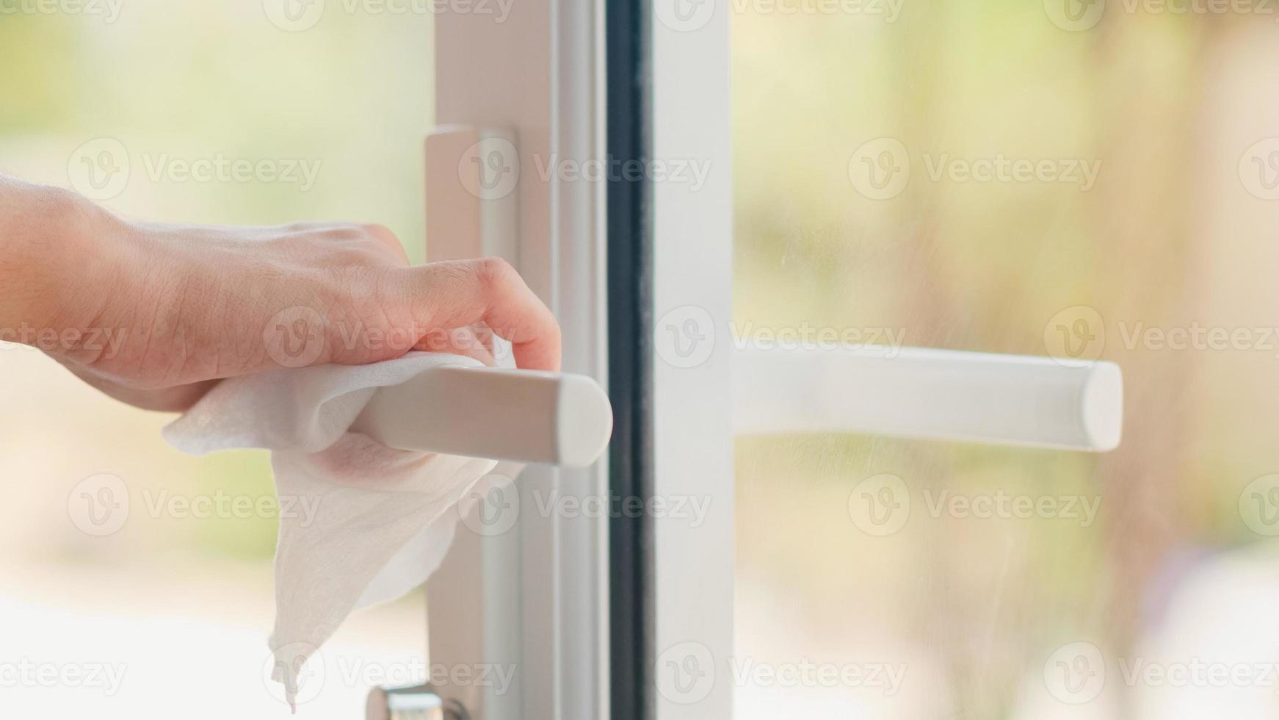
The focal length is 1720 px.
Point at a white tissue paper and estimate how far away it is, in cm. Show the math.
Location: (338, 491)
Edge pixels: (297, 369), (371, 604)
Apparent size = √((371 - 297)² + (604 - 369)²) = 246 px
True size ≈ 8.5 cm
Distance from the camera = focal length × true size / apparent size = 1720 × 8.5 / 246 = 59.4 cm
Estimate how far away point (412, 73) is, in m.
0.77
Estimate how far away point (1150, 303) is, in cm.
57.6
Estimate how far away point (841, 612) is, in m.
0.65
